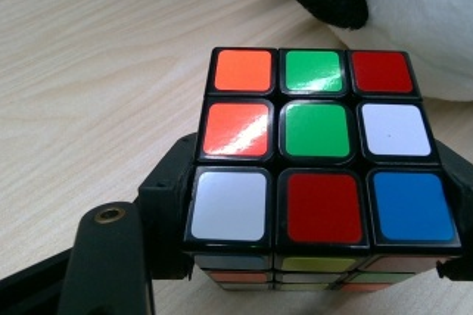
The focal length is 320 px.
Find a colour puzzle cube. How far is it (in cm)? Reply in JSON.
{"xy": [319, 212], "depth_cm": 6.0}
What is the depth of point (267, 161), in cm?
6.7
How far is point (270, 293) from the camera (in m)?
0.10
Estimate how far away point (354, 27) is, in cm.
11.7
